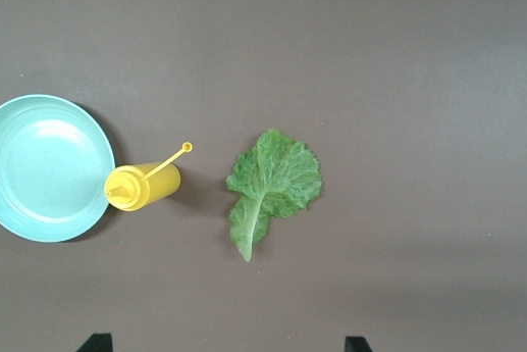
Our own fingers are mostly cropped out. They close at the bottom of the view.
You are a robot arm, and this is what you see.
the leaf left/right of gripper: Right
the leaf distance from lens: 526 mm
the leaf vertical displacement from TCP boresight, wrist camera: Up 50 mm
